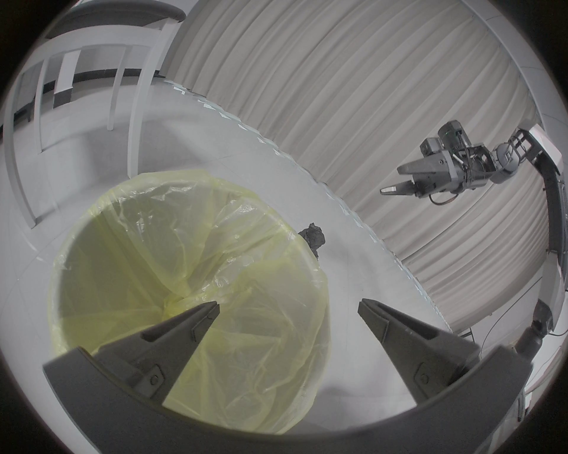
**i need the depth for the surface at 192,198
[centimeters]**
14.2 cm

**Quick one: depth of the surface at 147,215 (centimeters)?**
11.1 cm

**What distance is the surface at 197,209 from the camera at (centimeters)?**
14.8 cm

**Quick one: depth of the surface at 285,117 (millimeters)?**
1058 mm

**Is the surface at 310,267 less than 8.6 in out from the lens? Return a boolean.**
true

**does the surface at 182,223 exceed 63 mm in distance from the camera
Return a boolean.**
true

